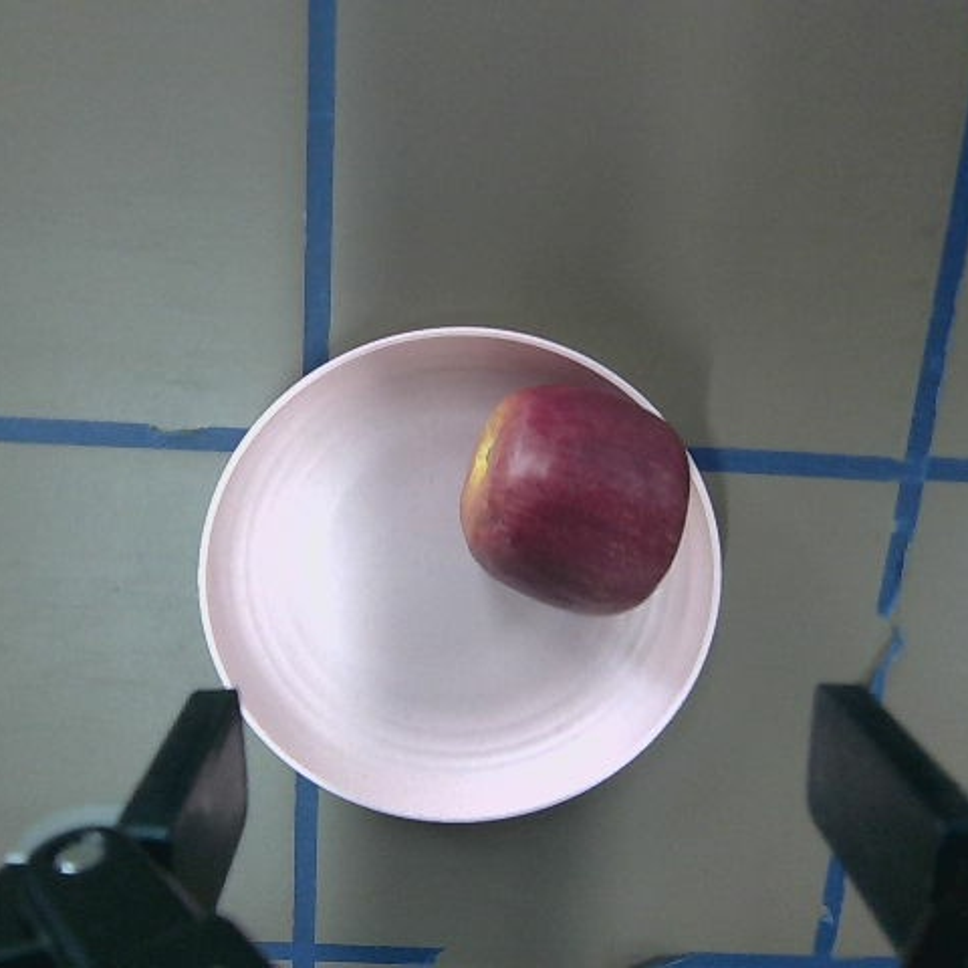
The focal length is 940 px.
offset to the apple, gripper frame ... 0.9 inches right, 0.2 inches up, 5.6 inches forward
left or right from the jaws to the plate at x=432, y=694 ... left
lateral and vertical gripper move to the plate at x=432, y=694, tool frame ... 1.0 inches left, 3.8 inches down
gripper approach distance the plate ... 8.6 inches
